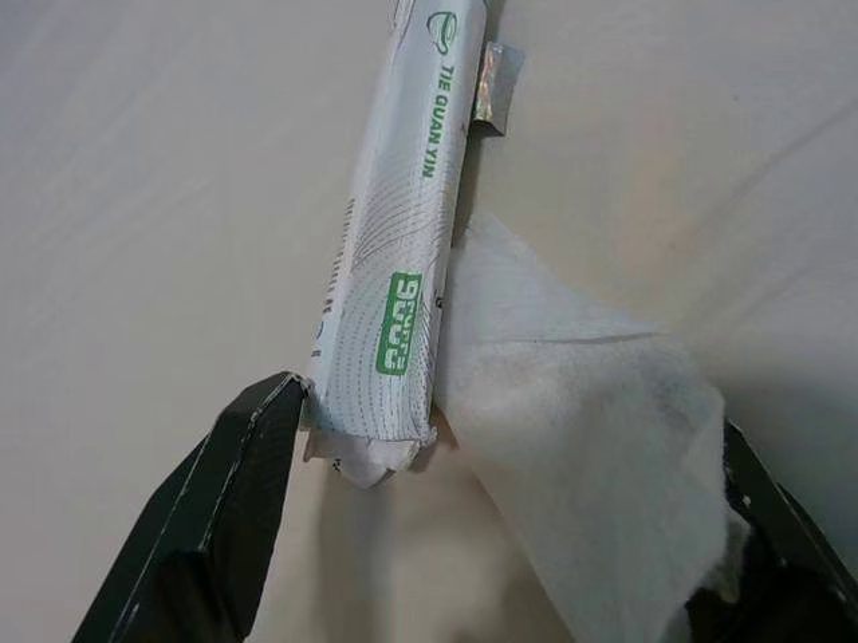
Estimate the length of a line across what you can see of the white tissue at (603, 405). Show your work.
Real span ≈ 4.3 cm
Opposite edges: (481, 479), (685, 356)
Span in pixels = √((685 − 481)² + (479 − 356)²) = 238 px
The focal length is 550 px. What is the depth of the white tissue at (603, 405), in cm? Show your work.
Depth = focal length × real span ÷ span in pixels = 550 × 4.3 ÷ 238 = 9.9 cm
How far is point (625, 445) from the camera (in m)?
0.084
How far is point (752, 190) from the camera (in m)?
0.103
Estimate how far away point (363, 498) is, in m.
0.124
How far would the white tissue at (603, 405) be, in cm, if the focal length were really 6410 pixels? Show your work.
Depth = focal length × real span ÷ span in pixels = 6410 × 4.3 ÷ 238 = 115.8 cm
